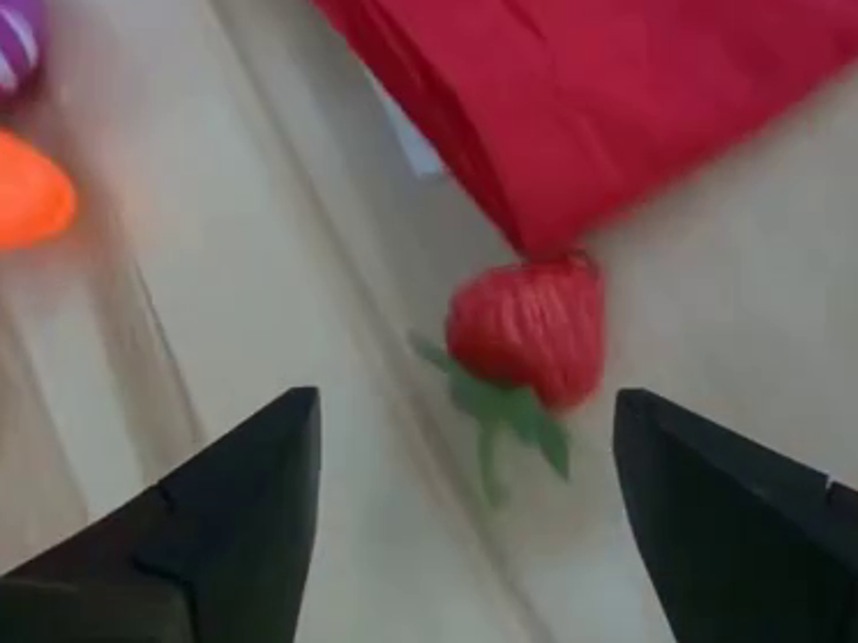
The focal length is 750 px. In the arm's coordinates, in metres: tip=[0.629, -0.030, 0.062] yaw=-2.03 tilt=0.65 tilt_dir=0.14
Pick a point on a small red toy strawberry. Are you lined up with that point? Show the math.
Small red toy strawberry: at (524, 321)
Where the gripper would land if lowered straight down: (554, 423)
Gap right in the picture: about -0.003 m
Gap up in the picture: about 0.019 m
Picture right, in the arm's axes = (cos(yaw), sin(yaw)) = (cos(-2.03), sin(-2.03)) = (-0.443, -0.896)
Picture up, in the arm's axes = (-sin(yaw), cos(yaw)) = (0.896, -0.443)
Move = gap right * picture right + gap up * picture up = -0.003 * (-0.443, -0.896) + 0.019 * (0.896, -0.443) = (0.018, -0.006) m
Goal = tip + move = (0.629, -0.030) + (0.018, -0.006) = (0.647, -0.036) m
Distance to move = sqrt(0.018^2 + (-0.006)^2) = 0.019 m
Lined up (within 0.02 m)? 0.019 < 0.02, so yes
